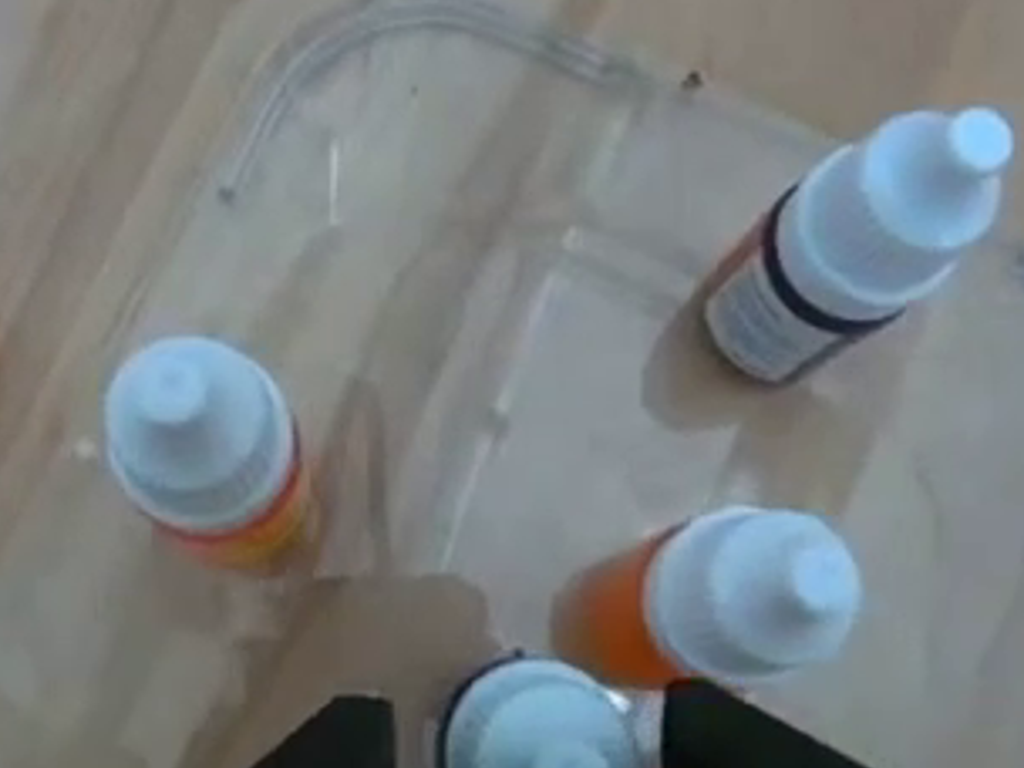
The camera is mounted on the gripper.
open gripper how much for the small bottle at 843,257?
0.017 m.

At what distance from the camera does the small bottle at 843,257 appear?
0.109 m.

